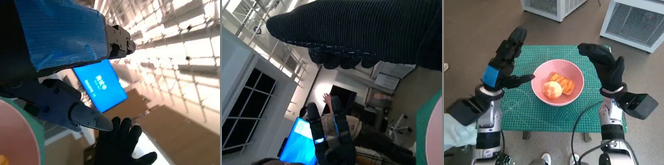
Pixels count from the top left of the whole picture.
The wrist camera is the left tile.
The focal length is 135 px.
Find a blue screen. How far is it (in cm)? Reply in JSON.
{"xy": [101, 86], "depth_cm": 129.5}
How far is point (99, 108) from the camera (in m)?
1.314
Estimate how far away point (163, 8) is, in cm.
289.9
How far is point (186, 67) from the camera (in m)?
3.012
